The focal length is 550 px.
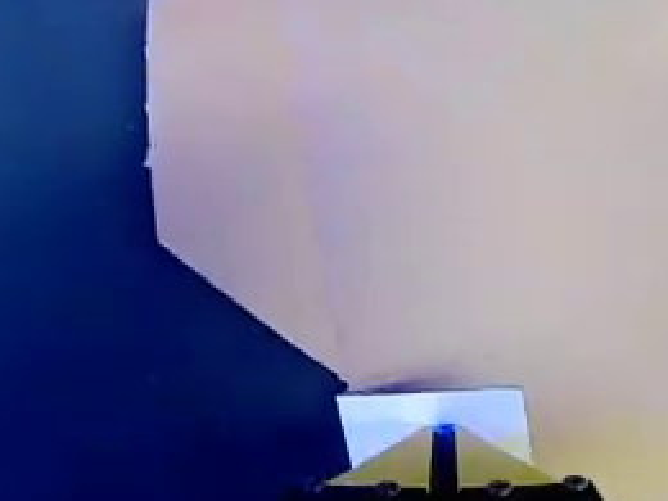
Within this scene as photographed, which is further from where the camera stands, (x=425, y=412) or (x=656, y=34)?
(x=656, y=34)

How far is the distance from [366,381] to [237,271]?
3.9 cm

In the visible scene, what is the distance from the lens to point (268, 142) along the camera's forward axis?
0.422 feet

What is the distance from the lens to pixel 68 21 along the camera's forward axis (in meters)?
0.133

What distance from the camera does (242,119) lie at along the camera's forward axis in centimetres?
12.9

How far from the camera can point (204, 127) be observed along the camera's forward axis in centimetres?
12.7

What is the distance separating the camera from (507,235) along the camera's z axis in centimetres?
13.0

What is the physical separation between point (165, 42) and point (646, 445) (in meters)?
0.168

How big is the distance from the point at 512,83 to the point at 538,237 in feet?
0.139

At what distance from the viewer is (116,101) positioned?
5.14 inches

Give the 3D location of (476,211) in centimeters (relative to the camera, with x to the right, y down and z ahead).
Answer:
(3.5, -1.0, 13.0)

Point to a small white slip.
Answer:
(432, 417)

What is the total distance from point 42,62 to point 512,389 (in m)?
0.151

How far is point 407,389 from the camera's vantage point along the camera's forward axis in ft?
0.407

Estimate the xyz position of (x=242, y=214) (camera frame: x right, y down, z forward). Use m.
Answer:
(-0.021, -0.008, 0.126)

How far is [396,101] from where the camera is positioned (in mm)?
132
